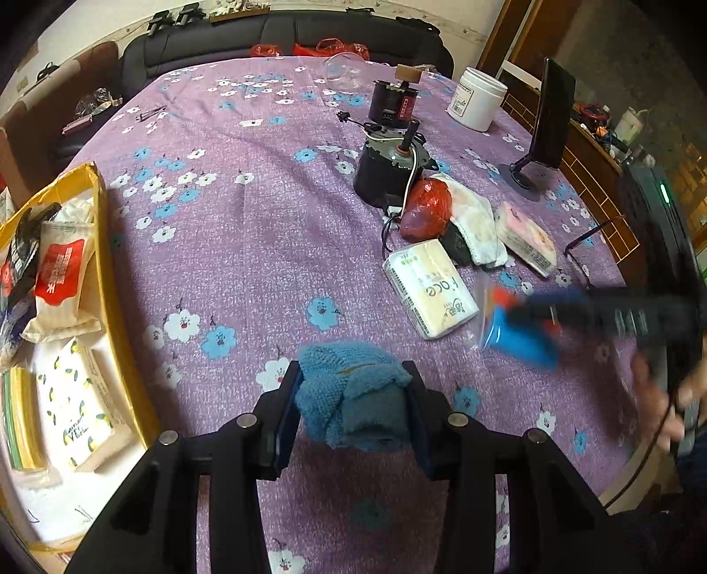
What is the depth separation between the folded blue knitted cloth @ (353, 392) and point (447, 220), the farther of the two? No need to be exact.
12 cm

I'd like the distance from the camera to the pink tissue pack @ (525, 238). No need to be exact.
22 cm

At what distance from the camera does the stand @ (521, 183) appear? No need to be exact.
33 cm

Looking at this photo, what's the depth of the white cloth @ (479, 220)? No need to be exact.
21 cm

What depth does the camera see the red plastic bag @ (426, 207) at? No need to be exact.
20 cm

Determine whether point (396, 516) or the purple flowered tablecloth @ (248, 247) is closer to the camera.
point (396, 516)

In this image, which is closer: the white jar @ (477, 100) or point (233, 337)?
point (233, 337)

